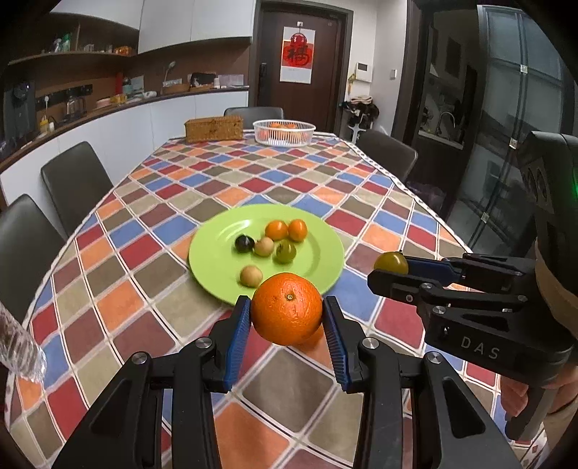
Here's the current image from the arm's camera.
- which is tinier in reality, the orange fruit near 285,303 or the wicker box near 227,127?
- The orange fruit
- With respect to the picture, does the dark fruit near 244,243 head down or up to reach the wicker box near 227,127?
- Up
- When the orange fruit near 285,303 is moved to the white basket near 270,135, is the motion up or down in the image?
- Up
- Does moving the dark fruit near 244,243 to where the orange fruit near 285,303 is mean moving it farther from the camera or closer to the camera?
- Closer
- Quick one: is the orange fruit near 285,303 closer to the lens than the wicker box near 227,127, or farther?
- Closer
- Is the white basket near 270,135 farther from or closer to the camera than the orange fruit near 285,303? State which.
- Farther
